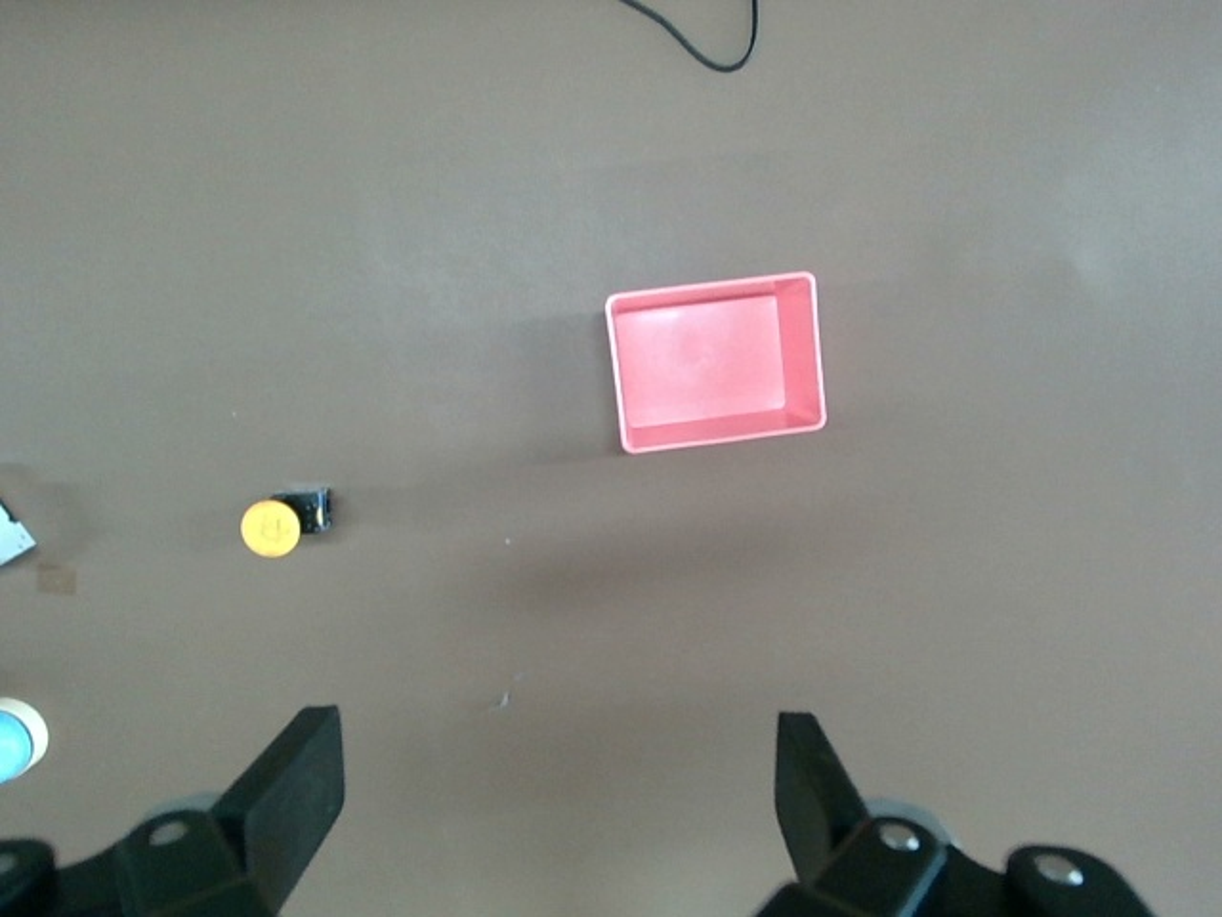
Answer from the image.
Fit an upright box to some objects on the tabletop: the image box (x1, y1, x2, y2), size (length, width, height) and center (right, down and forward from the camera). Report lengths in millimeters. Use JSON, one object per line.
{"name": "pink plastic tray", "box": [607, 273, 825, 453], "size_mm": [147, 116, 45], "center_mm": [77, -71, 554]}

